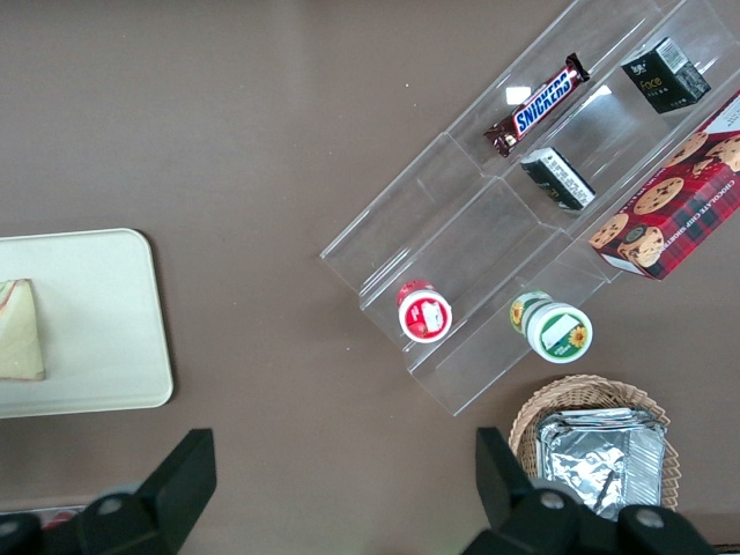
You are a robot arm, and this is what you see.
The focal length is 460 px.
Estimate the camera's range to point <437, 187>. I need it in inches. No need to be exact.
about 23 inches
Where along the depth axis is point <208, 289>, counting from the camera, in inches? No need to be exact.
about 24 inches
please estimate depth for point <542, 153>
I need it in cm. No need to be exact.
about 47 centimeters
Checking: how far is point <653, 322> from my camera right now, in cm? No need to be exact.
about 61 centimeters
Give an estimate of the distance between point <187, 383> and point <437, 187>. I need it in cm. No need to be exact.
about 44 centimeters
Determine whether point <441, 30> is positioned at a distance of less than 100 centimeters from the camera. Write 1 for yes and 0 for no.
1
